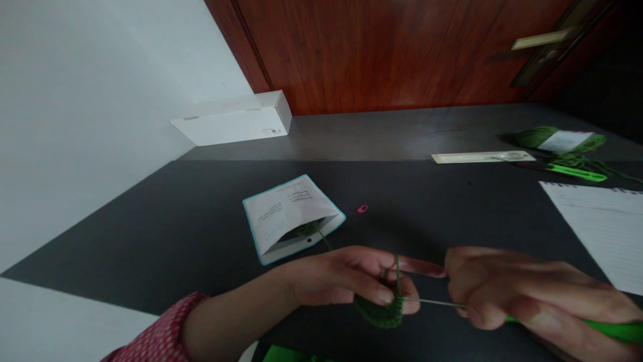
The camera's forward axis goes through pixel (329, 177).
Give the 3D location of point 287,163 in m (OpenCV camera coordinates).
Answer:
(-0.118, -0.054, 0.447)

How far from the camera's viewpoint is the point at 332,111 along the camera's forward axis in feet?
2.292

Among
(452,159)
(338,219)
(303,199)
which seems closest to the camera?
(338,219)

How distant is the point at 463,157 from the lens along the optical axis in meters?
0.367

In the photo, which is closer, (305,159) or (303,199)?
(303,199)

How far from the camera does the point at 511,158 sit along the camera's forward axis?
348 millimetres

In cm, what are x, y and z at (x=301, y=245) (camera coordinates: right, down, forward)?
(-4.5, 14.2, 25.3)

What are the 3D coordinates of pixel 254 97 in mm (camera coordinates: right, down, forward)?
(-274, -388, 580)

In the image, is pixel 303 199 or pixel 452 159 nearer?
pixel 303 199

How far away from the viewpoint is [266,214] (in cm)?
28.9

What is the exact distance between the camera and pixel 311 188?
0.322m

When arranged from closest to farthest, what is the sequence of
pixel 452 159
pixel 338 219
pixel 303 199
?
pixel 338 219 < pixel 303 199 < pixel 452 159

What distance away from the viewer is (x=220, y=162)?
48.0cm

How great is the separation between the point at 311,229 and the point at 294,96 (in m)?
0.698

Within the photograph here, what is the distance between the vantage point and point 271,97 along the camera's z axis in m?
0.547

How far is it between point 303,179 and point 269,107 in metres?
0.335

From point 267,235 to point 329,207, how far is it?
4.45 inches

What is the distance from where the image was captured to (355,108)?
2.218ft

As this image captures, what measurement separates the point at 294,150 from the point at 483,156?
0.476m

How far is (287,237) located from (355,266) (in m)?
0.118

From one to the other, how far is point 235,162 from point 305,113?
17.35 inches

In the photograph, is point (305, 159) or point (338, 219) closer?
point (338, 219)

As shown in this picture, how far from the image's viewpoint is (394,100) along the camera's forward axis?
2.047 feet
